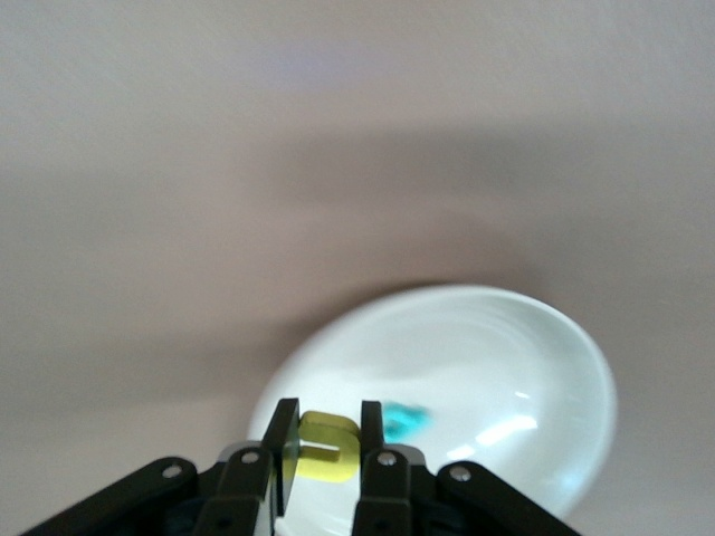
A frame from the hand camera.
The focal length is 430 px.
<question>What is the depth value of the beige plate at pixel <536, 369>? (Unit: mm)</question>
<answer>Around 240mm.</answer>
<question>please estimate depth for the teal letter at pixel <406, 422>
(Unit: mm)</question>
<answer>Estimated at 239mm.</answer>
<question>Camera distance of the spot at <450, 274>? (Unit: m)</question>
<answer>The spot at <450, 274> sits about 0.221m away.</answer>
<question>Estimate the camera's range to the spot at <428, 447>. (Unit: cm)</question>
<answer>Roughly 25.4cm.</answer>
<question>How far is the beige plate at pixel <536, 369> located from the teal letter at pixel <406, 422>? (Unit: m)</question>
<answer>Around 0.079m, point to point.</answer>
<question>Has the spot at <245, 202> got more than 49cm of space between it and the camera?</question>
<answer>Nope</answer>
